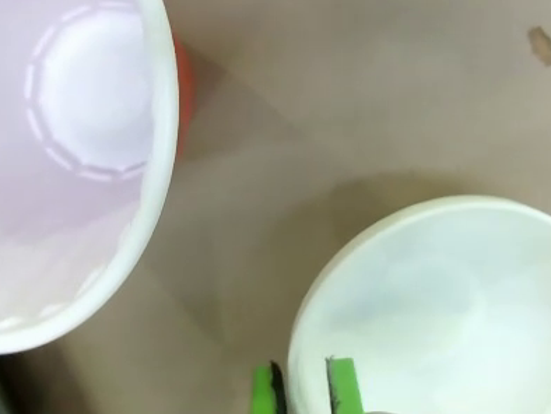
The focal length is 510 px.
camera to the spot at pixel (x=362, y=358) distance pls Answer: Around 16.6 cm.
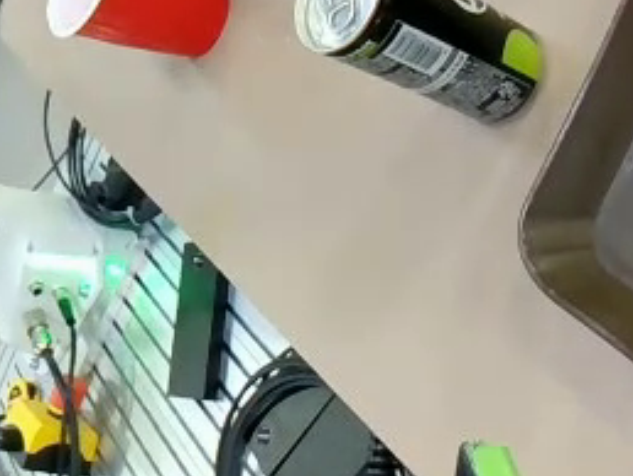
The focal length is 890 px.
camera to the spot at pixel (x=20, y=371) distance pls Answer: Around 102.1 cm.
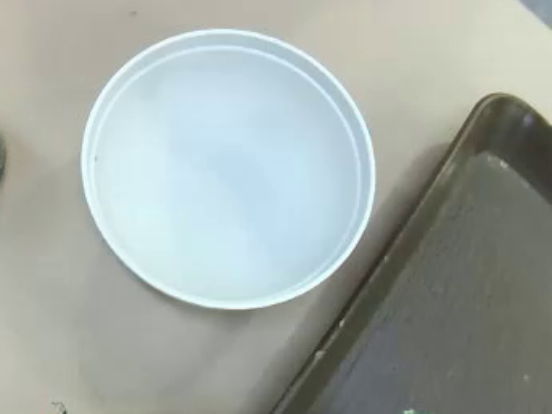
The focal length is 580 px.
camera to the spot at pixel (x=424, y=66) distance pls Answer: Around 30.6 cm.
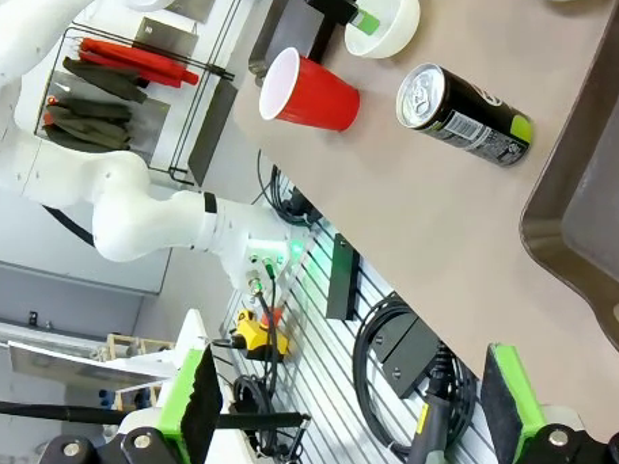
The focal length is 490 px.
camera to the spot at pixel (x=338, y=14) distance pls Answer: Around 54.6 cm.
